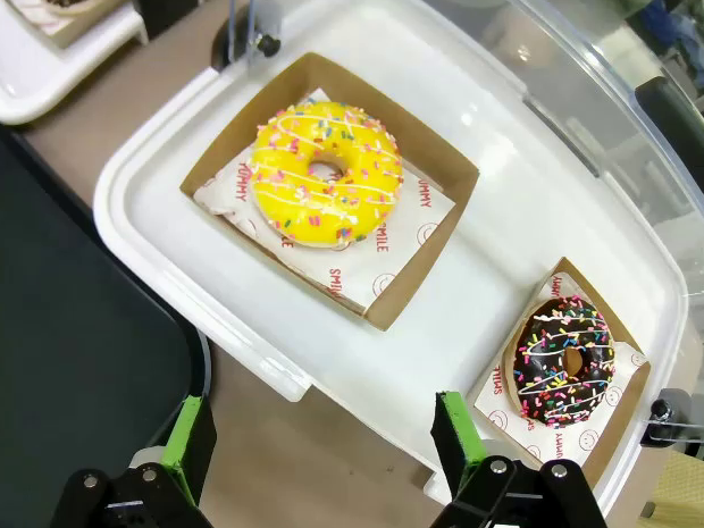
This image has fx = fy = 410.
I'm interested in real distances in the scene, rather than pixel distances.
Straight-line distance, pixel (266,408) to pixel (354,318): 8 centimetres.
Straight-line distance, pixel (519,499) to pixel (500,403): 16 centimetres.
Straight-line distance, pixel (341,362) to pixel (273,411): 5 centimetres.
